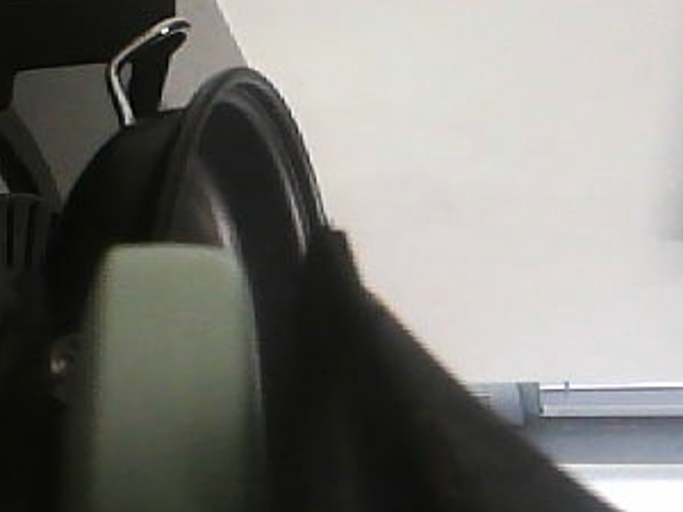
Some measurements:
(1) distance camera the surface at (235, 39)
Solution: Its depth is about 59.0 centimetres.
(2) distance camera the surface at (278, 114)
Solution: Its depth is about 27.3 centimetres.
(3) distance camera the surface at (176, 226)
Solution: Its depth is about 18.9 centimetres.
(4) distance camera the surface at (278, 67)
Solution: Its depth is about 61.5 centimetres.
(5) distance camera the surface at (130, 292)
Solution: Its depth is about 10.4 centimetres.
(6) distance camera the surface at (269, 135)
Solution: Its depth is about 26.8 centimetres.
